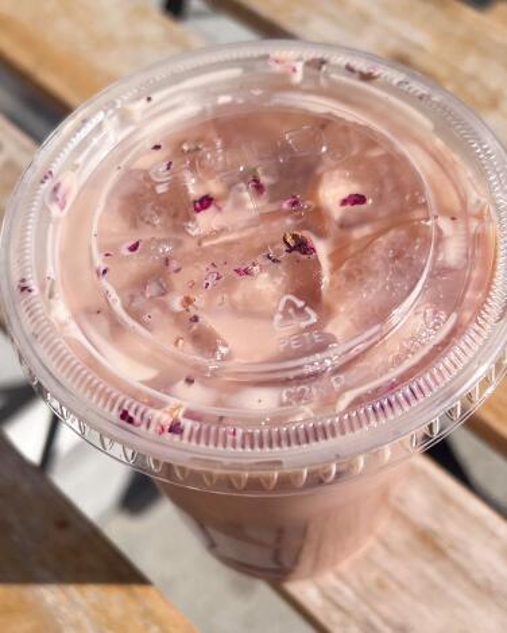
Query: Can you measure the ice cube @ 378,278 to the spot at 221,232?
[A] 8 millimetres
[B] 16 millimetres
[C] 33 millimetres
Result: [C]
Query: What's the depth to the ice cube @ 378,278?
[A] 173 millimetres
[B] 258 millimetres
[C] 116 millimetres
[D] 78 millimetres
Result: [B]
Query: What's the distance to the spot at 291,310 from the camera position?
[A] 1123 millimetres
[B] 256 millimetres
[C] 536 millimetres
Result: [B]
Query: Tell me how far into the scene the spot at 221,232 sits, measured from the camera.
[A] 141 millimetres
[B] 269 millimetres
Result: [B]
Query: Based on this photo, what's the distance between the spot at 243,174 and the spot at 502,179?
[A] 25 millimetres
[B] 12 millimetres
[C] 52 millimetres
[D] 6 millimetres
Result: [C]
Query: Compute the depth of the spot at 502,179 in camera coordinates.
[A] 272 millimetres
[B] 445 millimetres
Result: [A]
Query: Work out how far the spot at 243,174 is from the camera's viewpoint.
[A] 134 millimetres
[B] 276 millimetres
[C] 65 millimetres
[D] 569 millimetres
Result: [B]
